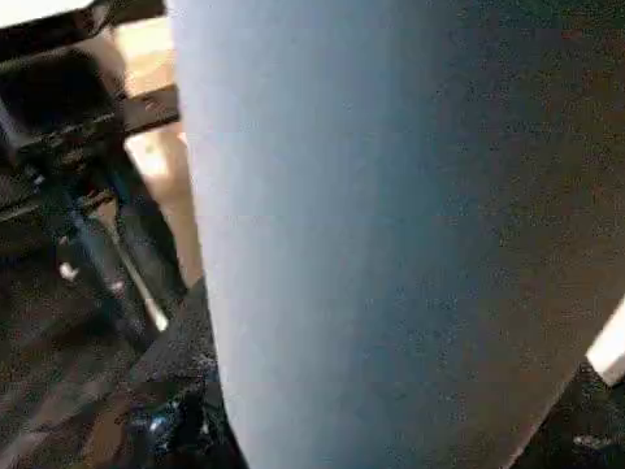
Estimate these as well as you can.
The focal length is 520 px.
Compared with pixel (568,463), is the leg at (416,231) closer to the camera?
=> Yes
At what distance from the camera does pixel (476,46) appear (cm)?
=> Roughly 3.9 cm from the viewpoint.
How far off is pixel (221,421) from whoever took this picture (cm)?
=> It's roughly 7.5 cm from the lens.
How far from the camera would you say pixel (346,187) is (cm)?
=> I'd estimate 4.6 cm.
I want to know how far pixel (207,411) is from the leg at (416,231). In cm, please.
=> Somewhere around 4.5 cm.
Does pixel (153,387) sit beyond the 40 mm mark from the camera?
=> Yes
